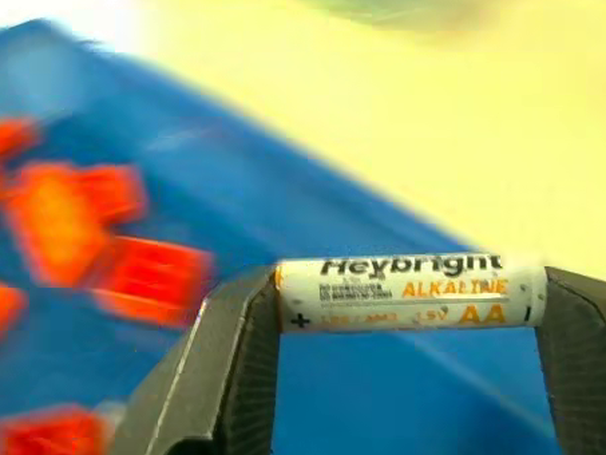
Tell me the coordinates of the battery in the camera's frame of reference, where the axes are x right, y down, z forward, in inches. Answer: (0.7, 0.3, 3.5)
